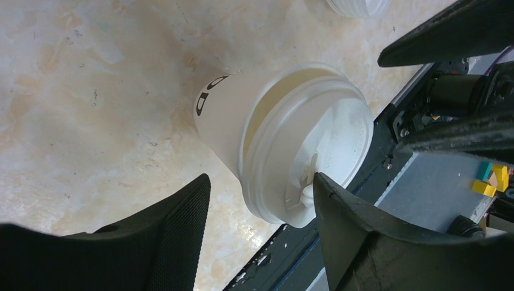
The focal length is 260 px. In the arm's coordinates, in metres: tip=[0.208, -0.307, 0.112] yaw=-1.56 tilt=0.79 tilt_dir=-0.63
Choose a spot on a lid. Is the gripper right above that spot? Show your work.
Lid: at (314, 133)
Where the gripper would land: (261, 179)
Gap right in the picture ≈ 0.012 m
Gap up in the picture ≈ 0.031 m
Picture right, in the arm's axes = (cos(yaw), sin(yaw)) = (cos(-1.56), sin(-1.56)) = (0.011, -1.000)
Picture up, in the arm's axes = (-sin(yaw), cos(yaw)) = (1.000, 0.011)
Move = gap right × picture right + gap up × picture up = 0.012 × (0.011, -1.000) + 0.031 × (1.000, 0.011) = (0.031, -0.012) m
Goal = tip + move = (0.208, -0.307) + (0.031, -0.012) = (0.239, -0.319) m
Length of the move = √(0.031² + (-0.012)²) = 0.033 m
Lined up (within 0.02 m)? 0.033 ≥ 0.02, so no
